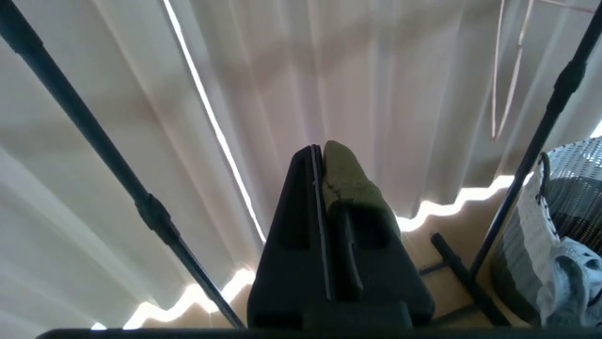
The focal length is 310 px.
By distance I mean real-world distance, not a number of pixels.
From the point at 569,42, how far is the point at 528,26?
174 millimetres

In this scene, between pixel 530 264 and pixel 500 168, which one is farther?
pixel 500 168

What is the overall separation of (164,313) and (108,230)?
1.563ft

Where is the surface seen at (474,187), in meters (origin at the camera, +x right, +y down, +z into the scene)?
(0.697, 0.070, 1.188)

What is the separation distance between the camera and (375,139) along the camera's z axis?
2.872 ft

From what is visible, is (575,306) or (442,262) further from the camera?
(442,262)

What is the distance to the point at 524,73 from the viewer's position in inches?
34.00

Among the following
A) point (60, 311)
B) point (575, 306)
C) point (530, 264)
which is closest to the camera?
point (575, 306)

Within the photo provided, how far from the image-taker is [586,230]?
973mm

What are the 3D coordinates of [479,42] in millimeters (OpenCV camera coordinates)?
(457, -320, 755)

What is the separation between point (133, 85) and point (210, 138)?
19.4cm

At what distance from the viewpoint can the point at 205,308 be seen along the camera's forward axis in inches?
43.52

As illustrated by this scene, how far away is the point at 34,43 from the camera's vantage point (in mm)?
258

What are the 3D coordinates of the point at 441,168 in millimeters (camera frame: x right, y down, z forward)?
(501, -7, 1053)

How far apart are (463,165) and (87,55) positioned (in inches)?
44.15

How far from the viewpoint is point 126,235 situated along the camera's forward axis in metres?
0.83

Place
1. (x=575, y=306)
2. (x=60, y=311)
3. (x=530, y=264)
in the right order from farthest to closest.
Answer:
(x=60, y=311) > (x=530, y=264) > (x=575, y=306)

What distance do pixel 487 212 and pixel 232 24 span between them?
1200 mm

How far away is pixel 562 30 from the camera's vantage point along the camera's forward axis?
2.616 ft

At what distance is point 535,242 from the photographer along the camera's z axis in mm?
731

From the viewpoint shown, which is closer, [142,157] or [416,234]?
[142,157]

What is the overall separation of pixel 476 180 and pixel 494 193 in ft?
0.46

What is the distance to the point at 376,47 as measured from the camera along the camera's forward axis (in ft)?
2.24
